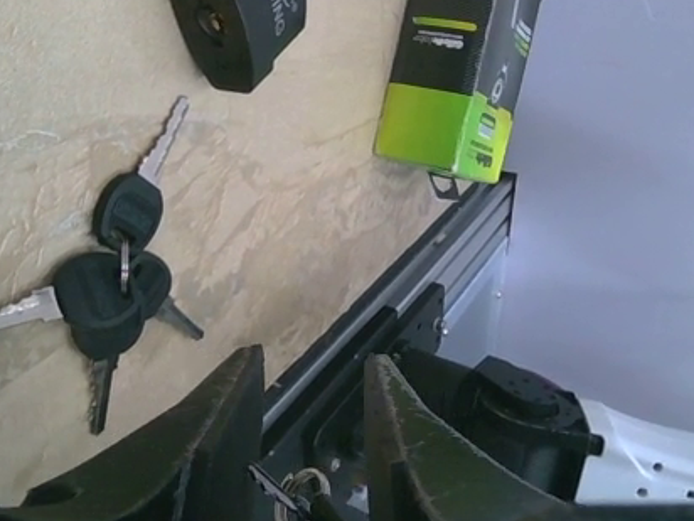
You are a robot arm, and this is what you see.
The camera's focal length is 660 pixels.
Work out which of the spot at (667,383) and the spot at (644,493) is closer to the camera. The spot at (644,493) is closest.
So how far away from us is the spot at (627,257) in this picture? The camera is 0.665 meters from the spot at (627,257).
For this image, determine the depth of the spot at (597,272). Maybe 0.691 meters.
how far is the spot at (667,383) from the spot at (49,80) in real life 0.698 meters or so.
Can you tell how far the spot at (592,403) is from the camera? About 0.427 meters from the camera.
Compute the depth of the spot at (49,80) in camera coordinates. About 0.199 meters from the camera.
